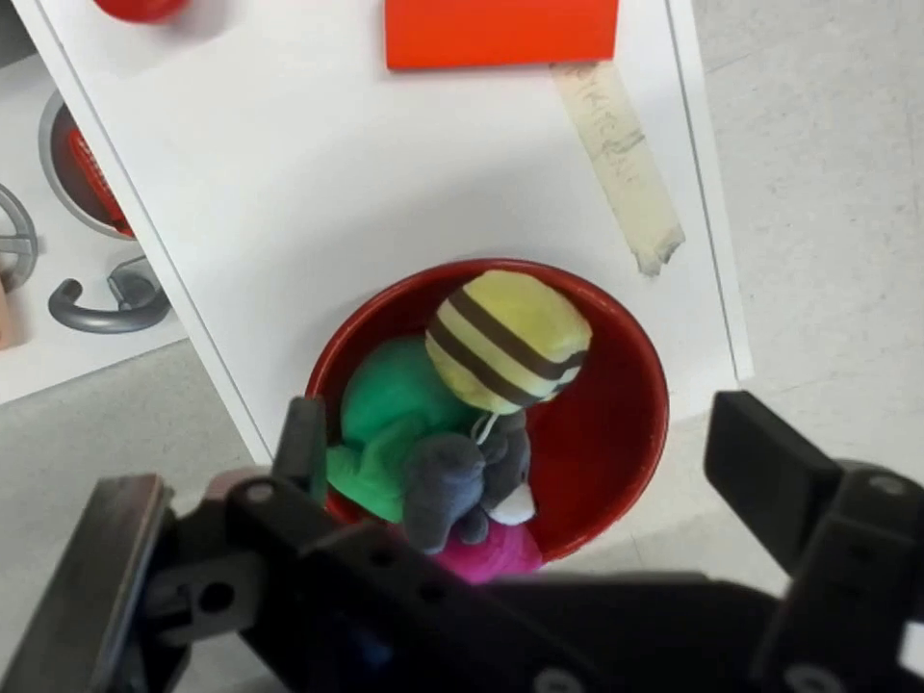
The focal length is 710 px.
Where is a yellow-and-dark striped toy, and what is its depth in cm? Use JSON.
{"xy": [506, 328], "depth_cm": 24.4}
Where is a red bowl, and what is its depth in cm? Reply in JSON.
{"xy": [597, 429], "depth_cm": 33.8}
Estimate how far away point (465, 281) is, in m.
0.284
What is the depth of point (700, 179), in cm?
31.2
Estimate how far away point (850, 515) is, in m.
0.104
